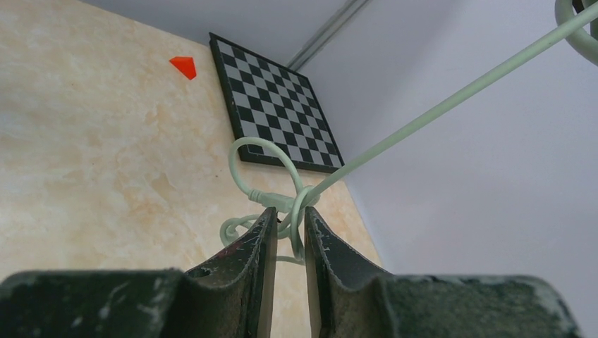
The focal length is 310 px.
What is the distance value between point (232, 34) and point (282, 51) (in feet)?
0.536

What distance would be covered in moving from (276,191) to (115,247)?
0.289 metres

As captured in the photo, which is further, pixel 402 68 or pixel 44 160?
pixel 402 68

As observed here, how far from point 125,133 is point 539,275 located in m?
0.722

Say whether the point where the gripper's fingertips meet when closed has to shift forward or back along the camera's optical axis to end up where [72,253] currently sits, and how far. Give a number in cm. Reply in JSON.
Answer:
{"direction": "forward", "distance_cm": 15.6}

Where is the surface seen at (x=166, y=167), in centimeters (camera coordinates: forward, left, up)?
(42.9, 18.8, 0.5)

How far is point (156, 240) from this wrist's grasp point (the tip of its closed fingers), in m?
0.286

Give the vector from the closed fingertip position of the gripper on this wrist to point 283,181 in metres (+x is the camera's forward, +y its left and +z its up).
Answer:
(0.447, 0.027, 0.001)

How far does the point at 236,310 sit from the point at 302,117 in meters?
0.703

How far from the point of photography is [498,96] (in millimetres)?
583

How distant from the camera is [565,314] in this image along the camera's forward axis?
0.033m

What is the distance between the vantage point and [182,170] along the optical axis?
1.467ft

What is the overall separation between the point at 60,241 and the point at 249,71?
1.594 ft

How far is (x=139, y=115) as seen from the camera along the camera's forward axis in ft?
1.448

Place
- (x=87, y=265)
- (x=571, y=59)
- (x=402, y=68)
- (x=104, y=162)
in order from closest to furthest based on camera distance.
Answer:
(x=87, y=265) < (x=104, y=162) < (x=571, y=59) < (x=402, y=68)

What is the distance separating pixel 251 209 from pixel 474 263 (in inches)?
18.13

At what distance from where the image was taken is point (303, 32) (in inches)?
31.22

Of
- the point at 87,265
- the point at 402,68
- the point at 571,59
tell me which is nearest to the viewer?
the point at 87,265

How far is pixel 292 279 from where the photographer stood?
0.488 m

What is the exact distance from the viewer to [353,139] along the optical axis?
0.783 m

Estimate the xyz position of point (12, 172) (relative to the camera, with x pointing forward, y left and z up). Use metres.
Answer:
(0.304, 0.289, -0.002)

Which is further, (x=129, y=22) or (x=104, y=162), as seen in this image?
(x=129, y=22)

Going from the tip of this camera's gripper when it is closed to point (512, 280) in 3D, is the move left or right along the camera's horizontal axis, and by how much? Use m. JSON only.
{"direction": "right", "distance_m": 0.029}

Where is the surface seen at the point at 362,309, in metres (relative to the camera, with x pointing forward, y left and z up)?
(0.040, -0.008, -0.018)

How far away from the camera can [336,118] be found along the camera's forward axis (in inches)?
32.13

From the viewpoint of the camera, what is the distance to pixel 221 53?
63.4 centimetres

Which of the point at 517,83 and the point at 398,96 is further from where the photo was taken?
the point at 398,96
